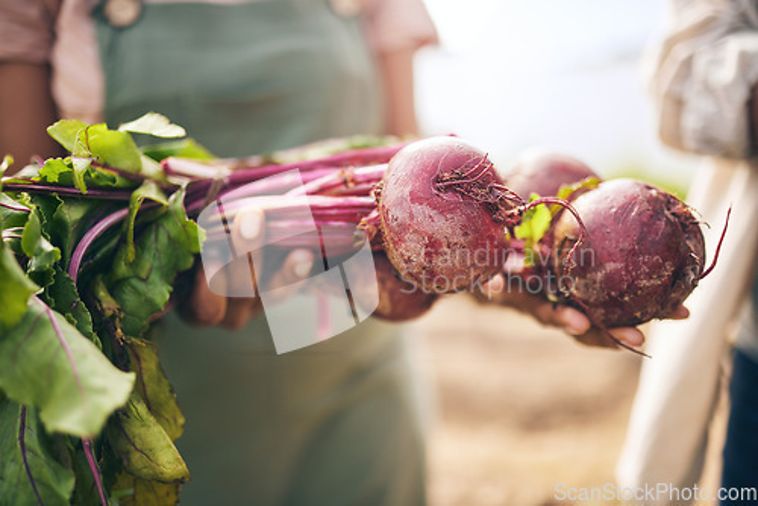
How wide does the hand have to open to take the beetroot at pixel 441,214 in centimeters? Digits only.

8.2

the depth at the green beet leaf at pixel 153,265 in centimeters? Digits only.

33.7

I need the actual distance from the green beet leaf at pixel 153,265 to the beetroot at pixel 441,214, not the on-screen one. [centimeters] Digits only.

15.7

